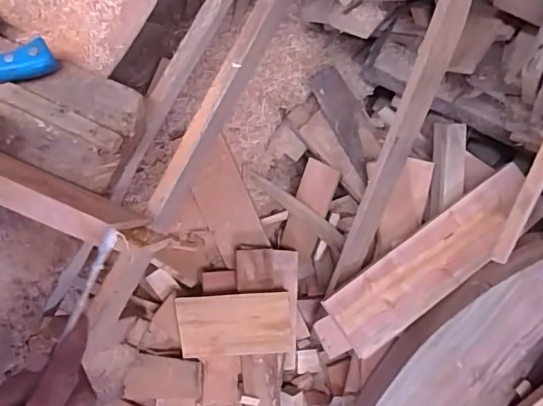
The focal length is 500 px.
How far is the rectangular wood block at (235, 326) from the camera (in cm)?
94.5
